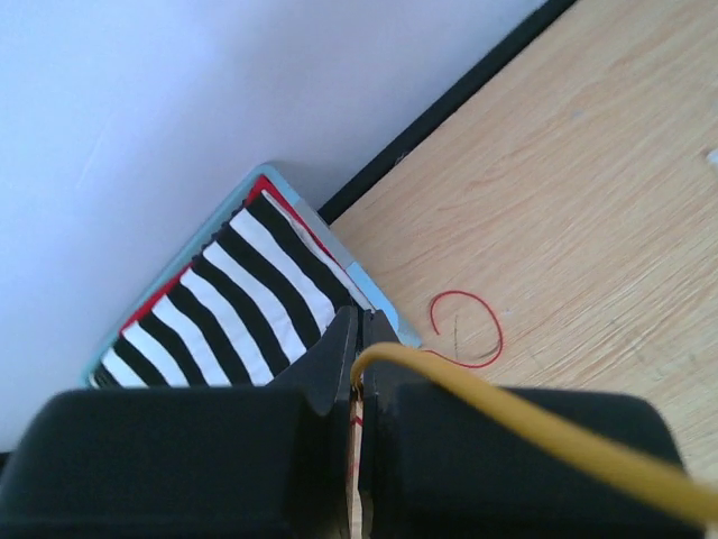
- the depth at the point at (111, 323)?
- 44.6 cm
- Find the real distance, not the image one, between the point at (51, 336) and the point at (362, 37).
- 39.4 cm
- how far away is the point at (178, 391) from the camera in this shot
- 3.5 cm
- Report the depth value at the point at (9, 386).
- 43.8 cm
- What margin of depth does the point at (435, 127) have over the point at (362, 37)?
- 8.2 cm
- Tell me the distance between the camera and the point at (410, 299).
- 38.4 cm
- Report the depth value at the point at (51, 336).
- 41.6 cm
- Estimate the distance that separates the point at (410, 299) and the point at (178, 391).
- 35.5 cm
